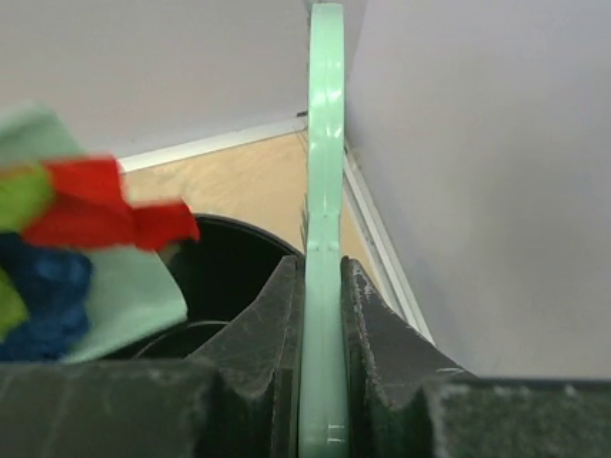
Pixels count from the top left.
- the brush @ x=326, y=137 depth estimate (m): 0.14
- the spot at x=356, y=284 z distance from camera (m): 0.12
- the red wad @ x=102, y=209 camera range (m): 0.23
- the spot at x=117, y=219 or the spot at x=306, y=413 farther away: spot at x=117, y=219
